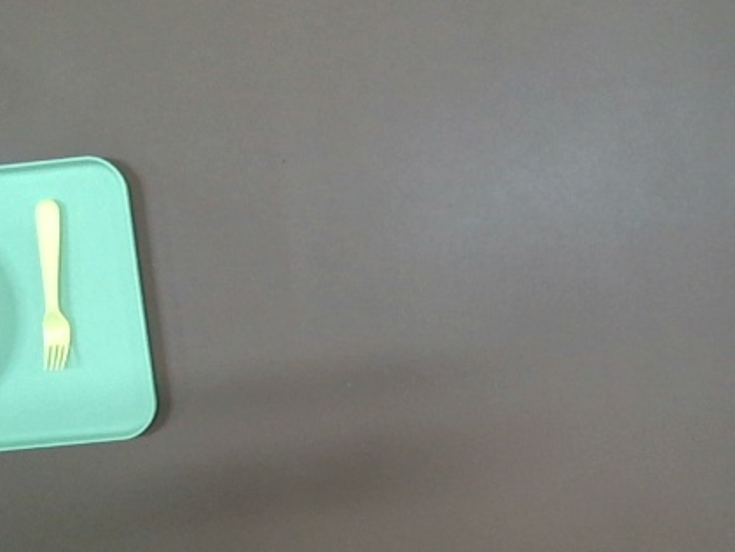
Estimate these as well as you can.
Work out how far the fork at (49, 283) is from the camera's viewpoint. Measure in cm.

Depth: 66.3 cm.

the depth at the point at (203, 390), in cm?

It's about 65.4 cm away.

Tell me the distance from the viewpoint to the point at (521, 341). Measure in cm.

Around 61.8 cm.

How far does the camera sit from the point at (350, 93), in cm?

Somewhere near 63.1 cm.

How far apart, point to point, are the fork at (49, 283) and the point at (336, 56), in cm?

Around 34.0 cm.

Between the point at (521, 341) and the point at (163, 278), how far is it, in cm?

The distance is about 34.0 cm.

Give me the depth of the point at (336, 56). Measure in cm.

About 63.1 cm.

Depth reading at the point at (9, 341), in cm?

Approximately 66.9 cm.

